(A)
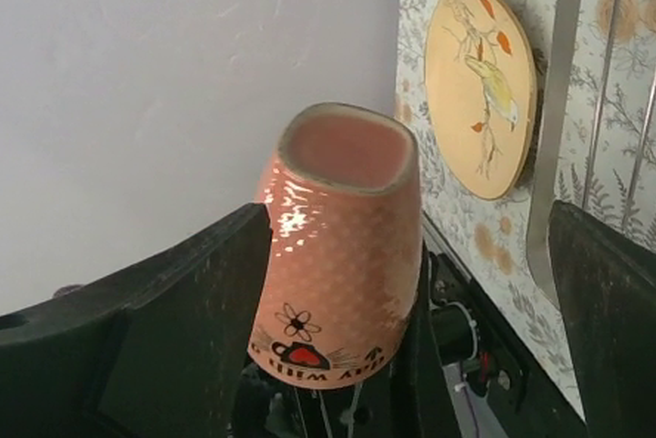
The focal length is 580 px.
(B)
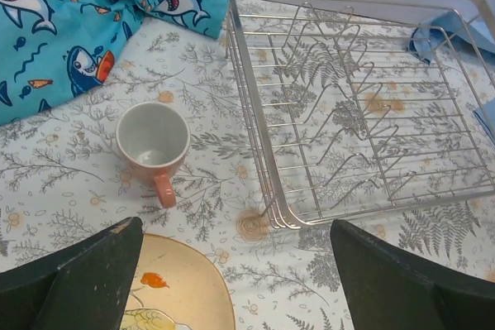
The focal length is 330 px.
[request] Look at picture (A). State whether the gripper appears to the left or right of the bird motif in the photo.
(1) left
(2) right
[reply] (1)
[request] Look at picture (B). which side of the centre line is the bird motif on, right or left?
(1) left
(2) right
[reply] (1)
